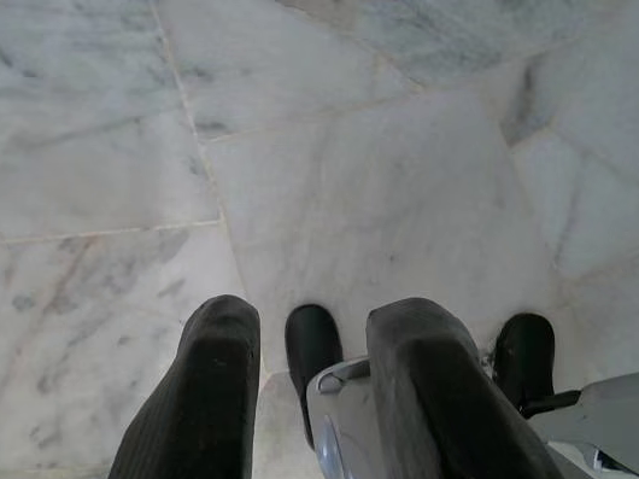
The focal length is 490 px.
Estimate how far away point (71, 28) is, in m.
0.64
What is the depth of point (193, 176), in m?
0.64
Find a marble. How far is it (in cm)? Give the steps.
Pixel: (391, 202)
Opposite edges: (237, 259), (522, 193)
Size in pixels = sqrt((522 - 237)^2 + (259 - 193)^2) = 293 px
Real size: about 38.3 cm
Depth = focal length * real size / size in pixels = 490 * 38.3 / 293 = 64.1 cm
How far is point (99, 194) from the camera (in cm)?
65.0
